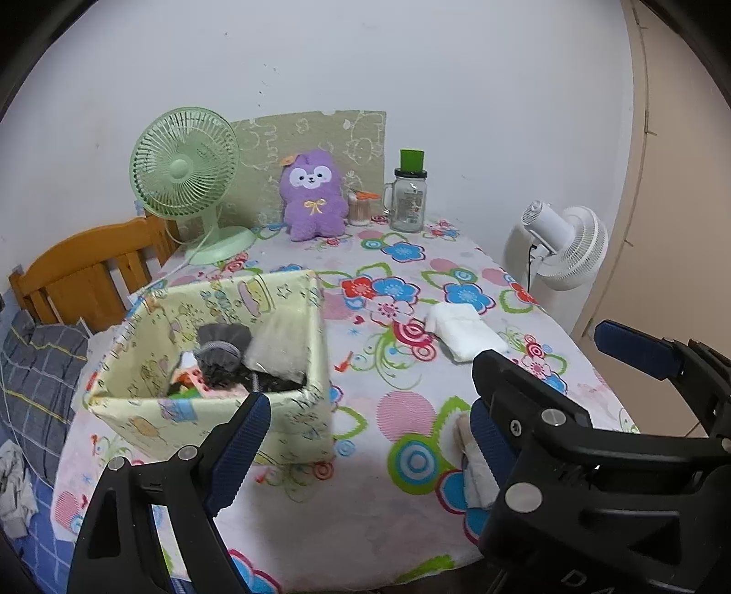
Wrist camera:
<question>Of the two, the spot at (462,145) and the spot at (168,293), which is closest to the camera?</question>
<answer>the spot at (168,293)</answer>
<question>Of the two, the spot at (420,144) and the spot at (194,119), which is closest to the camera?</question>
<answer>the spot at (194,119)</answer>
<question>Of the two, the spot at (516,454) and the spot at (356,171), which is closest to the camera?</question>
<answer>the spot at (516,454)</answer>
